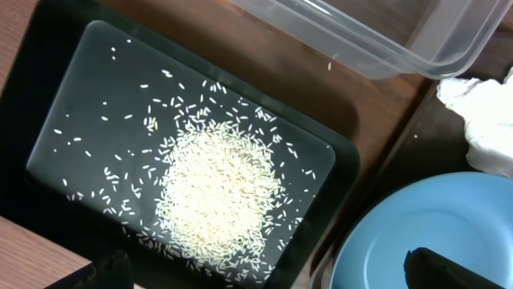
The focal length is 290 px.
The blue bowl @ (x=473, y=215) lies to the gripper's right.
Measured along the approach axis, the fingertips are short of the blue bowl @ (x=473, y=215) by 14.0 cm.
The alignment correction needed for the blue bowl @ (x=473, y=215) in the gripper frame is 18.5 cm right and 8.4 cm down.
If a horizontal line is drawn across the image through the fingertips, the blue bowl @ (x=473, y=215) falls above it.
